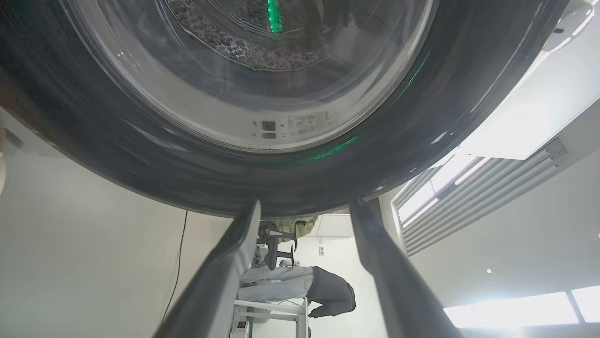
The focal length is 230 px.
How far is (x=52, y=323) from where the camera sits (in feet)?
1.532

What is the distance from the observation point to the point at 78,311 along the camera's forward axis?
1.805 feet

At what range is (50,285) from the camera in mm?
471
